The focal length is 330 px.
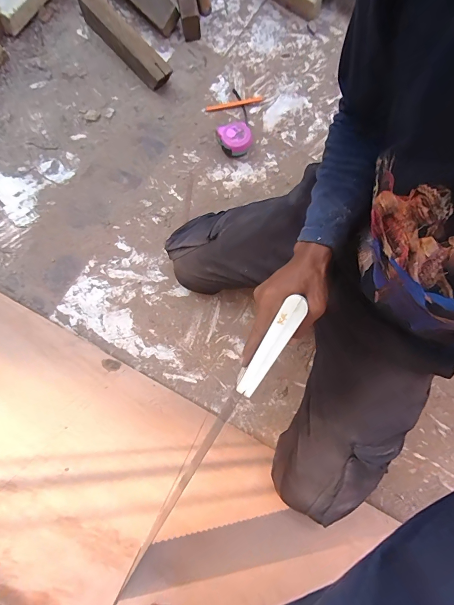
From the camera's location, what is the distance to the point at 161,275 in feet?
2.63

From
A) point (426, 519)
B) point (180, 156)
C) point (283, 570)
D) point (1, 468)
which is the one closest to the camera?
point (426, 519)

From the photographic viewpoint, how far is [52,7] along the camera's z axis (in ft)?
3.10

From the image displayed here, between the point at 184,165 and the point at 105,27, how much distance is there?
0.43 metres

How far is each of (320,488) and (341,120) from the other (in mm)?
532

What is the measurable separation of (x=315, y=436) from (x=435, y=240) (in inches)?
15.00

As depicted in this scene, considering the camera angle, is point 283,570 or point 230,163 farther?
point 230,163

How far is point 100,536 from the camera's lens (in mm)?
436

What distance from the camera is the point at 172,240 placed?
731 millimetres

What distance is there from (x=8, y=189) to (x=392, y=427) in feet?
3.23

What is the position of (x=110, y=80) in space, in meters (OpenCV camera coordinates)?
(-0.312, -0.594, 0.896)

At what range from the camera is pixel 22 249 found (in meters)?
0.81

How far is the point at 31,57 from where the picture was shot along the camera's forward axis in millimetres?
918

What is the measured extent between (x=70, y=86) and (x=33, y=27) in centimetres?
22.6

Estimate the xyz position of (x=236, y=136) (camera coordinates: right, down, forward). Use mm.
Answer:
(24, -410, 826)

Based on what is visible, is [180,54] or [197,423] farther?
[180,54]

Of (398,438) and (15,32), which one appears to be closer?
(398,438)

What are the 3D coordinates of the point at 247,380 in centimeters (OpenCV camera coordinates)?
(2.3, 8.8, 37.9)

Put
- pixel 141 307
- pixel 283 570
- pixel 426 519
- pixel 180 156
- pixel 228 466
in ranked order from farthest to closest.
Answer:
pixel 180 156, pixel 141 307, pixel 228 466, pixel 283 570, pixel 426 519

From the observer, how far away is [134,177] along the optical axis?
33.25 inches

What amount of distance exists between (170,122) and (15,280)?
1.816 feet

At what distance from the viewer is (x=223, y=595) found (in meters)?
0.43

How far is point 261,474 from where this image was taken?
0.63 meters
